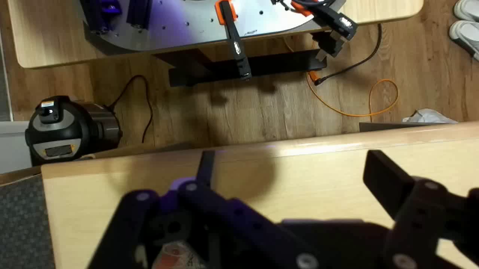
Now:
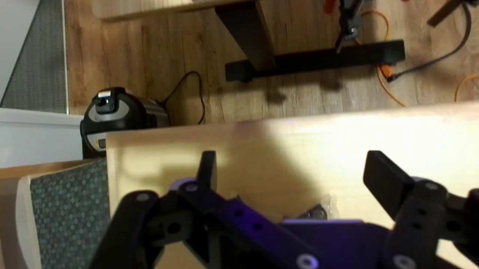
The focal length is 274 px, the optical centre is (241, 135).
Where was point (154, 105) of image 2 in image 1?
[101, 110]
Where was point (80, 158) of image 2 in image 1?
[29, 166]
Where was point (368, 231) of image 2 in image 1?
on the gripper
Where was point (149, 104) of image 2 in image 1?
[95, 110]
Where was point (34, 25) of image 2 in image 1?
out of view
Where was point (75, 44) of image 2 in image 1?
[12, 47]
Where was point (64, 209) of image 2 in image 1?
[13, 221]
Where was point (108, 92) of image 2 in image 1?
[51, 102]
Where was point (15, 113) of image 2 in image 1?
out of view
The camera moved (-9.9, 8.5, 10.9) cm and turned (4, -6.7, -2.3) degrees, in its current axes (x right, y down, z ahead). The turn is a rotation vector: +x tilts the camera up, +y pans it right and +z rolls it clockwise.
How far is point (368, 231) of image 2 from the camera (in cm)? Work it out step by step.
Same point in image 1: it moves with the camera, so can't triangulate
Depth by eye ≈ 9.3 cm
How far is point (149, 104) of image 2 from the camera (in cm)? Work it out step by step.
Same point in image 1: (95, 110)
Lens distortion: small
Corrected for the turn = (95, 110) rotated by (-4, 6.7, 2.3) degrees = (135, 125)
Shift in y = 125 - 104 = 21 px
Pixels from centre = 125 - 135 = -10 px
Depth = (focal length * move down - pixels from centre * move ahead) / shift = (274 * 8.5 - (-10) * 10.9) / 21 = (2329 - (-109)) / 21 = 2438 / 21 = 116.1 cm
